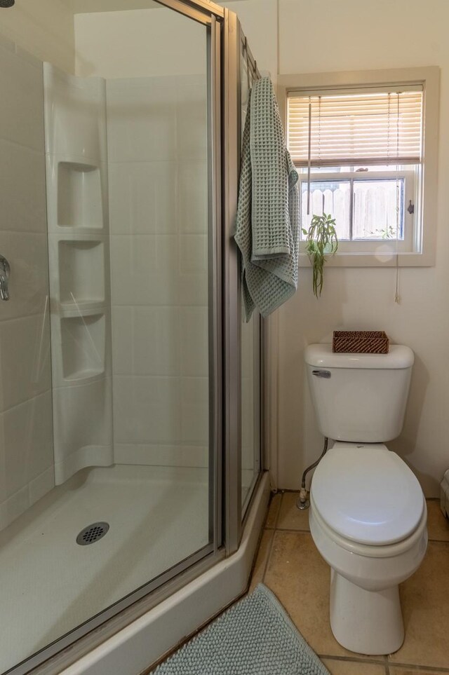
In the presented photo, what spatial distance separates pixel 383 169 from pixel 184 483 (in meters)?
1.56

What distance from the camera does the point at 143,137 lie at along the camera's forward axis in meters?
1.79

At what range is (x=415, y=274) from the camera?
1.88 m

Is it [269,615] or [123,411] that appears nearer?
[269,615]

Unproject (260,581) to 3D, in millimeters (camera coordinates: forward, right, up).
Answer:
(1539, 124, -836)

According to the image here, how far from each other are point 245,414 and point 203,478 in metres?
0.27

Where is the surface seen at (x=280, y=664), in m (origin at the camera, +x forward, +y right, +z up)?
(1.21, 0.15, -0.88)

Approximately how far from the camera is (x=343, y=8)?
5.90 feet

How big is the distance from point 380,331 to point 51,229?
137 cm

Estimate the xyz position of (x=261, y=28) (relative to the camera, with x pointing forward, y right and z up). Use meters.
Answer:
(1.83, 0.15, 1.26)

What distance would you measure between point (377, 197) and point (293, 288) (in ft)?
2.63

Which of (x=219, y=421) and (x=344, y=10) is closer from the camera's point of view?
(x=219, y=421)

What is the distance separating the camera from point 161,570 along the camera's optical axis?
1338mm

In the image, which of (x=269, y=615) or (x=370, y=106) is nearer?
(x=269, y=615)

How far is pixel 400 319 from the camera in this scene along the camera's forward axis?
1.91m

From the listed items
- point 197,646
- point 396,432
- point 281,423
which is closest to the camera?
point 197,646

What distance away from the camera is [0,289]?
4.76 feet

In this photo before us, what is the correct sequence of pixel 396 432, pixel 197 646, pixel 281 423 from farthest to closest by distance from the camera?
pixel 281 423
pixel 396 432
pixel 197 646

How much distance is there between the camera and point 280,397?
80.7 inches

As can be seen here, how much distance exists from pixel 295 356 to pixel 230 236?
838mm

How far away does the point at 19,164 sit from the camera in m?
1.54

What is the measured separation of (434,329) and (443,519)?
80 centimetres

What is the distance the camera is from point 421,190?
187cm
